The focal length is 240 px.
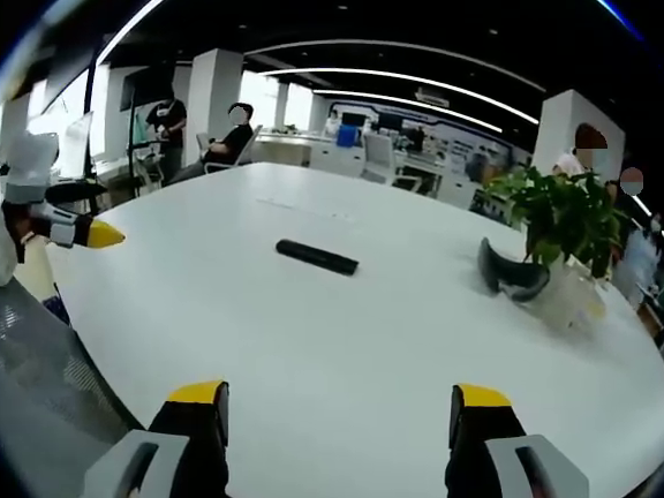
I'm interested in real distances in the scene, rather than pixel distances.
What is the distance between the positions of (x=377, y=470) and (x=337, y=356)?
0.135m

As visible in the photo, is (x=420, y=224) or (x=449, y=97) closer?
(x=420, y=224)

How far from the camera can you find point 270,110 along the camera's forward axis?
14.454ft

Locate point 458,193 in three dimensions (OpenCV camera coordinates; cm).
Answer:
(133.1, -61.7, 229.5)

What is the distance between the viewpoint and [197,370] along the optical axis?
20.3 centimetres

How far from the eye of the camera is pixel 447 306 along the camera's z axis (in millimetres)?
353

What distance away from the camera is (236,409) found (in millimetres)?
175

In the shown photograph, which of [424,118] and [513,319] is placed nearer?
[513,319]

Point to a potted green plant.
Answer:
(563, 220)

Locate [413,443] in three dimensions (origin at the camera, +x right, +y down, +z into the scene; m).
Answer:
(0.075, 0.177, 0.161)

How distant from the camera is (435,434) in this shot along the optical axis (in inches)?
6.64

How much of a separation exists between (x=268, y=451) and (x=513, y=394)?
0.954 feet

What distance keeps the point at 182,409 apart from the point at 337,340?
221 mm

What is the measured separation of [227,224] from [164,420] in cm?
50.5

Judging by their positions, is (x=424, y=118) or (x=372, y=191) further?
(x=424, y=118)

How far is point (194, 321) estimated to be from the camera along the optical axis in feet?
0.856

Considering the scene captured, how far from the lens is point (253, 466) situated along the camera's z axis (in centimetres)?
12.9

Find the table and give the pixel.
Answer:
[347,340]

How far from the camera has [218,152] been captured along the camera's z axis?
1.881 meters
